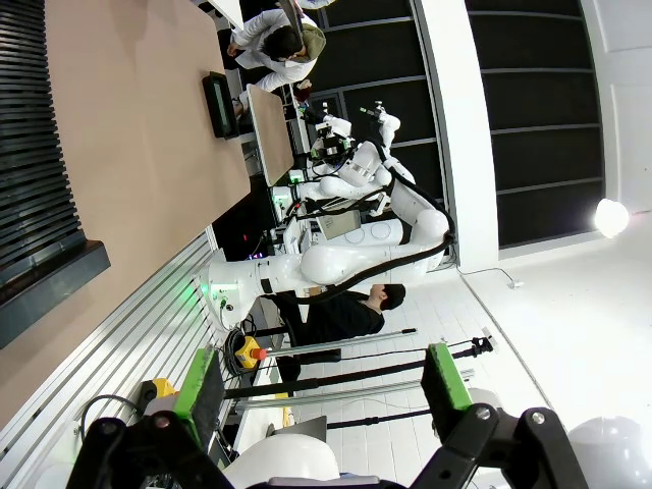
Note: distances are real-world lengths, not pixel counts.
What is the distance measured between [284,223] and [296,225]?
0.276 metres

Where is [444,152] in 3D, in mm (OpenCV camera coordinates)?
(1587, -1302, 4629)

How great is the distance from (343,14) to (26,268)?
5018 millimetres

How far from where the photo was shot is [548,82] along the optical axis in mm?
4241

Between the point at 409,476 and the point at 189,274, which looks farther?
the point at 409,476

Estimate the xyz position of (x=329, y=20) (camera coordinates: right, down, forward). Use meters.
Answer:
(0.054, -3.002, 4.196)

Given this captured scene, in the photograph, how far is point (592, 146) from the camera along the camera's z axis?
453.1 cm

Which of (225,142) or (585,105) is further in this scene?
(585,105)

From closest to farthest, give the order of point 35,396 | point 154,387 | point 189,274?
point 35,396, point 154,387, point 189,274

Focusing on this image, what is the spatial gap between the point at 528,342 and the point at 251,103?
336.3 centimetres

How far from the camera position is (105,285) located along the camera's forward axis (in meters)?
0.402

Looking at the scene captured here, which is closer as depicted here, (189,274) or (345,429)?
(189,274)

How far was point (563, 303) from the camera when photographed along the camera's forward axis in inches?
146.79

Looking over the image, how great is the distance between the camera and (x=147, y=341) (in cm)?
69.3

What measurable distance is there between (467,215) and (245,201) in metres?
3.568

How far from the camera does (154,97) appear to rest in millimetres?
585

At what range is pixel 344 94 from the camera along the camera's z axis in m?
4.575

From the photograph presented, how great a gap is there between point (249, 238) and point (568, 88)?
512.8cm

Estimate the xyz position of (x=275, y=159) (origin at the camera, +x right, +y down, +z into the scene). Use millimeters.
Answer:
(-319, -580, 2300)

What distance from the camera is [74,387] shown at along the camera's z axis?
45.3 cm

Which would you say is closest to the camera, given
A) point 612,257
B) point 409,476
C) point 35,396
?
point 35,396

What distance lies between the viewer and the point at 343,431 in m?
2.891

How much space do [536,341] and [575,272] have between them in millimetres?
1690
